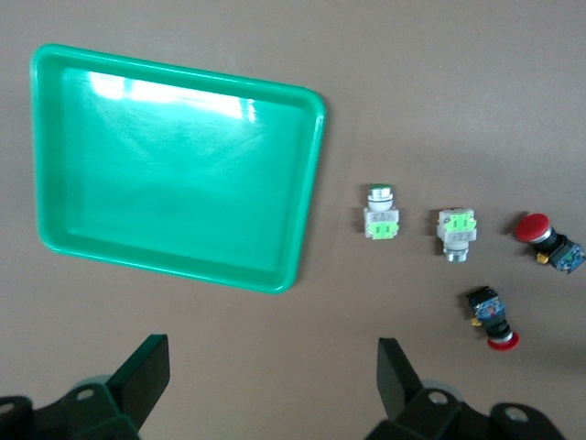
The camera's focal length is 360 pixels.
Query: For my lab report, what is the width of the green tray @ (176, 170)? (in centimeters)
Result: The green tray @ (176, 170): about 33.5 centimeters.
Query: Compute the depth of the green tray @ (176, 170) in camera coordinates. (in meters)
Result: 0.443 meters from the camera.
